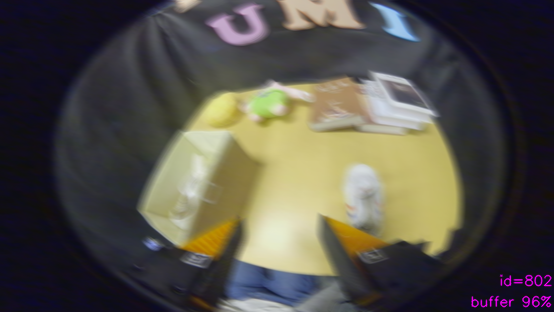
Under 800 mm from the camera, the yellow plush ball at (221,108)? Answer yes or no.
yes
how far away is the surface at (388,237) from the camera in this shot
approximately 229 mm
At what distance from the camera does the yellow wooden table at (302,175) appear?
approximately 379 mm
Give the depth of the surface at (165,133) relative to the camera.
approximately 749 mm
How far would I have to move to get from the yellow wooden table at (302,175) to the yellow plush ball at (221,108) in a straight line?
approximately 427 mm
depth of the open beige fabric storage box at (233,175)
approximately 312 mm
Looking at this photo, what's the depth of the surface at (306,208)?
approximately 325 mm
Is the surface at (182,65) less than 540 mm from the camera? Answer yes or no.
no
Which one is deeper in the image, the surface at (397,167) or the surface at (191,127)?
the surface at (191,127)
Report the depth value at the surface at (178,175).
approximately 366 mm
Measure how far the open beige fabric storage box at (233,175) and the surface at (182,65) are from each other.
approximately 1000 mm
